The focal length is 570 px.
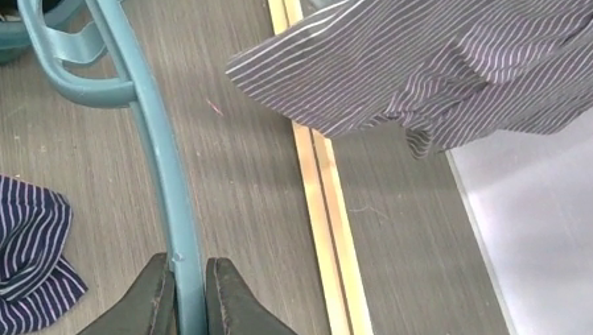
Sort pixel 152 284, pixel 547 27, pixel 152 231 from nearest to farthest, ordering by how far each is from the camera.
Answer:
pixel 152 284 < pixel 547 27 < pixel 152 231

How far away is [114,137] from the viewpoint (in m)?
0.50

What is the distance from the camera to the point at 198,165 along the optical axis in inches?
21.29

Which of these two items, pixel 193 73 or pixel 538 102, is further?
pixel 193 73

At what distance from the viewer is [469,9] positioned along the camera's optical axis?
0.38 metres

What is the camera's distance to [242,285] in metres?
0.12

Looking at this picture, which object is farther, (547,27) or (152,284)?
(547,27)

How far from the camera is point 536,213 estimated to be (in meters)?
0.71

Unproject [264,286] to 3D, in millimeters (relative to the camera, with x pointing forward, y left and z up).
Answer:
(526, 30, -111)

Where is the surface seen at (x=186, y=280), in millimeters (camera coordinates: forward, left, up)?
(117, 23, -24)

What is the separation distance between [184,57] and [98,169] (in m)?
0.17

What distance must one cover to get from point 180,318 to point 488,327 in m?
0.63

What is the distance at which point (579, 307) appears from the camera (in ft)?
2.19

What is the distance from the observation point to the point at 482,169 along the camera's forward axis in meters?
0.76

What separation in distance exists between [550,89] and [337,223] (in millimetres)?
212

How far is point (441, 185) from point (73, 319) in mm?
484

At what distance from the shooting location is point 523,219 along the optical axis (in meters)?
0.72

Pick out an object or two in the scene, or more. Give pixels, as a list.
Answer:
- teal hanger (161, 186)
